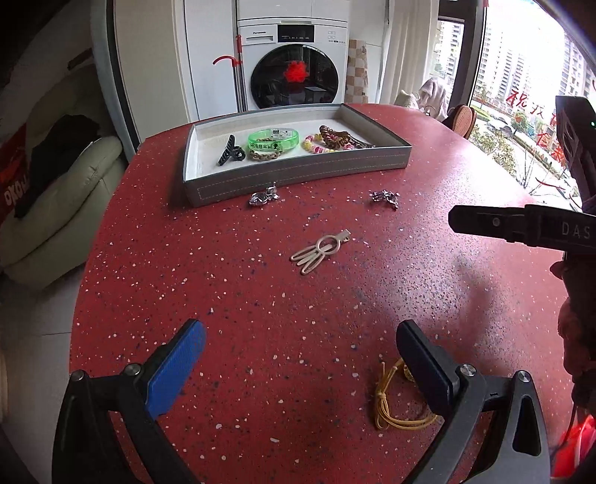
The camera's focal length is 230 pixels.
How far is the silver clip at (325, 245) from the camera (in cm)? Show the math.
Physical size ≈ 5.3 cm
Edges: (298, 265), (347, 230)
Size in the image = √((347 - 298)² + (265 - 230)²) = 60 px
Depth = focal length × physical size / size in the image = 230 × 5.3 / 60 = 20.3 cm
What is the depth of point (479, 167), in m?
0.331
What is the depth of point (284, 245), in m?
0.201
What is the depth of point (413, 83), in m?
0.859
